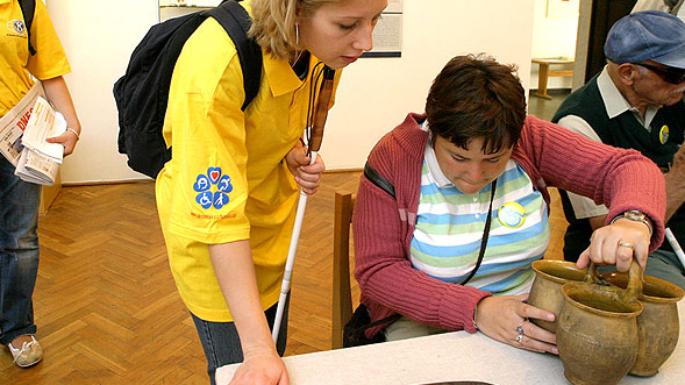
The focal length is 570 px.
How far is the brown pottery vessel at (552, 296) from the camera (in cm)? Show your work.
Endpoints: (571, 262), (536, 325)
True size ≈ 13.3 cm
Size in the image = √((571 − 536)² + (325 − 262)²) = 72 px
Distance from the camera = focal length × true size / size in the image = 570 × 13.3 / 72 = 105.3 cm
